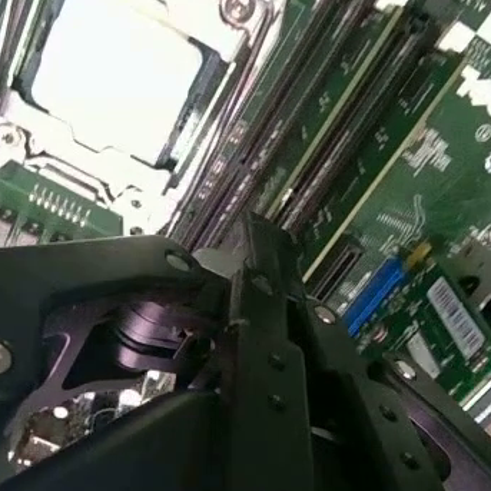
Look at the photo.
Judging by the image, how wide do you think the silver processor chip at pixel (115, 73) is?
approximately 4.3cm

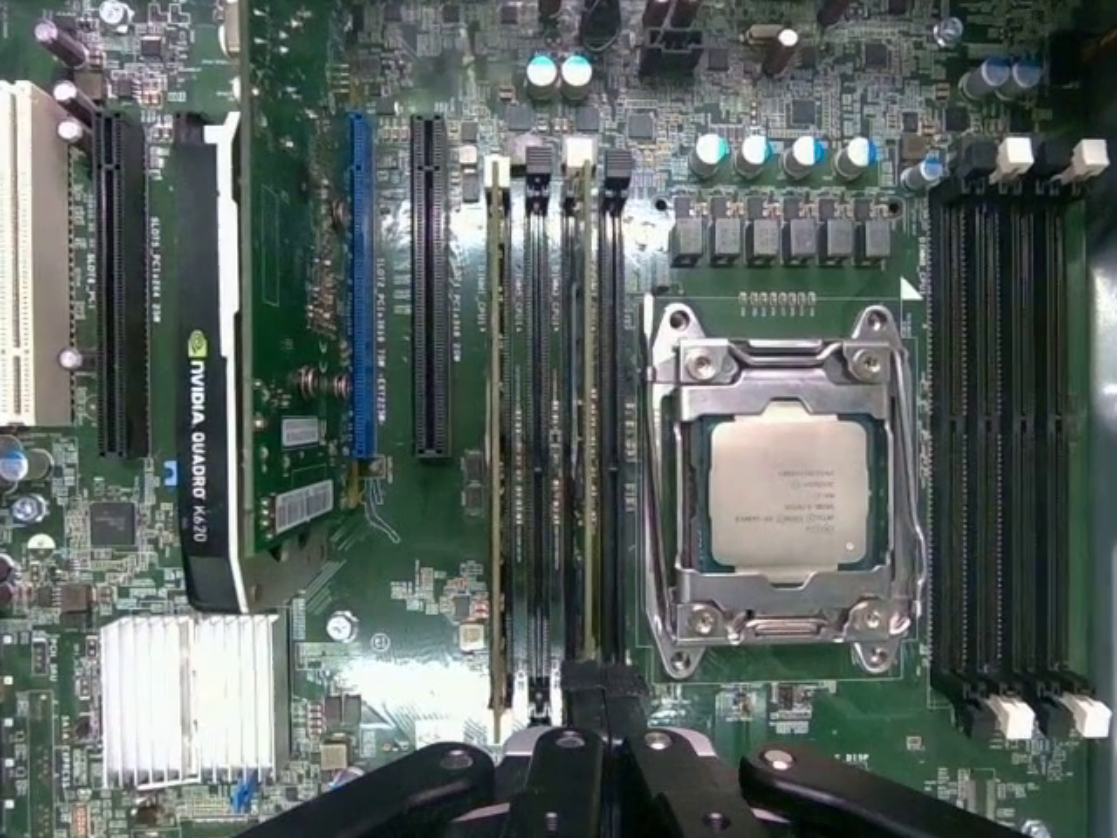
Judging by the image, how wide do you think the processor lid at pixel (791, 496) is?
approximately 4.4cm

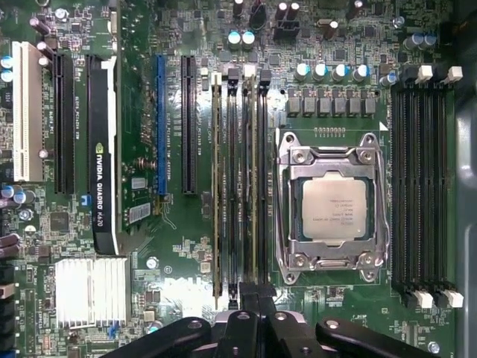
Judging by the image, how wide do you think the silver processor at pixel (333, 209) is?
approximately 4.4cm

